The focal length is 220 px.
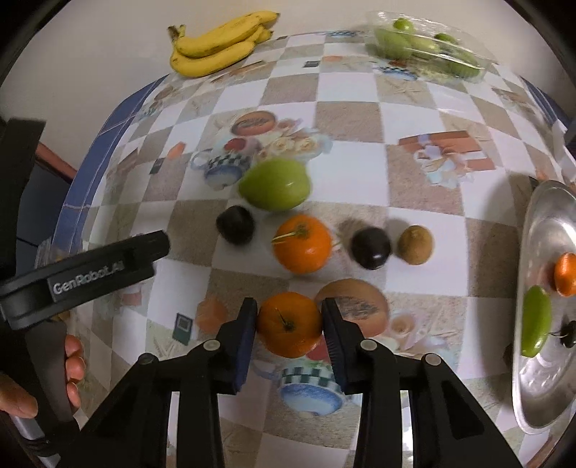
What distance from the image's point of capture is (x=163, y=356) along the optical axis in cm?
15.8

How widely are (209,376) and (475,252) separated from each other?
0.587 ft

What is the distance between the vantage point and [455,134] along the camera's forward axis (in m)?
0.144

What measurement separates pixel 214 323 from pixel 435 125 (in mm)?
263

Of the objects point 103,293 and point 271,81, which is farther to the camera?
point 271,81

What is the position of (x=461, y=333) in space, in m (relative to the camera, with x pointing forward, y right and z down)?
(0.108, 0.120, 0.059)

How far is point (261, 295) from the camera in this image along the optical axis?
0.501 feet

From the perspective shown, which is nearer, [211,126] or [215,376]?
[215,376]

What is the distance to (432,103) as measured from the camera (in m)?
0.158

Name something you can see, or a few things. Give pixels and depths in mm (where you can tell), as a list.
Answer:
- green fruit (535,320)
- big green mango (275,183): 139 mm
- metal tray (540,388)
- brown kiwi (415,245): 116 mm
- dark plum (236,223): 151 mm
- orange fruit (565,273)

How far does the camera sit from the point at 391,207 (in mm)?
146

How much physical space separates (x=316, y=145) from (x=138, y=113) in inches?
16.22

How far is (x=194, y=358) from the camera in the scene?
0.066 metres

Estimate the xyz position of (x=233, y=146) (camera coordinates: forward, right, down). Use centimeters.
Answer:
(20.0, -5.4, -10.1)

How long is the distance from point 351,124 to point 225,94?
7.14 inches

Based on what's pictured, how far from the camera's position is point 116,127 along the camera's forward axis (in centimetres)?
34.4

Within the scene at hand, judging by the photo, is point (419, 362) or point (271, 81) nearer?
point (419, 362)

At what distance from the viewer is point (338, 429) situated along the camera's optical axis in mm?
111
